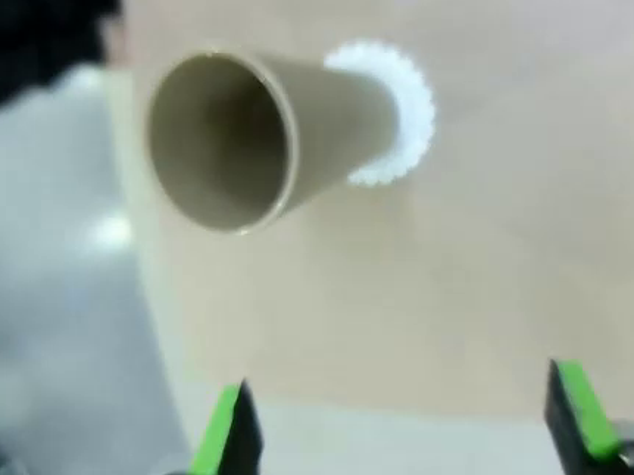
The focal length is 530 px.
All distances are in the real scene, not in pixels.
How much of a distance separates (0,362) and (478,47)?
10.324 feet

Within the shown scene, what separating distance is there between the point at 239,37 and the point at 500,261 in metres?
0.25

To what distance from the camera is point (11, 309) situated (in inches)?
95.29

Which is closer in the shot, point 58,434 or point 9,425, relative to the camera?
point 58,434

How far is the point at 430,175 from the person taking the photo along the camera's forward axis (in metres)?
0.35

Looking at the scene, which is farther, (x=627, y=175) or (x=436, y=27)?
(x=436, y=27)

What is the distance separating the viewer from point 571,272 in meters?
0.32

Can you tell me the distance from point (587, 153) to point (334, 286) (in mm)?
208

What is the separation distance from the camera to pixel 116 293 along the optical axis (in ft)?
6.39

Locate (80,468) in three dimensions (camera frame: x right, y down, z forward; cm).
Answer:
(-131.3, 126.7, 255.2)

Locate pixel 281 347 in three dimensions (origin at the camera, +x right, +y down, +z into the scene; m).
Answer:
(-0.031, 0.094, 0.450)

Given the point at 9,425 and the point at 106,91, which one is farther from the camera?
the point at 9,425

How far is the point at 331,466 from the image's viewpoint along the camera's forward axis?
1.47 meters

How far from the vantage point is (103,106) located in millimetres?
1789

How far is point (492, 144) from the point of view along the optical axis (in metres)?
0.32

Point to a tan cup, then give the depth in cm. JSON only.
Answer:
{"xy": [253, 136], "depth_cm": 31.5}

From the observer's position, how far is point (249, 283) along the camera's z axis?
1.462ft

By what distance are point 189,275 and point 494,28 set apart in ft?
1.08
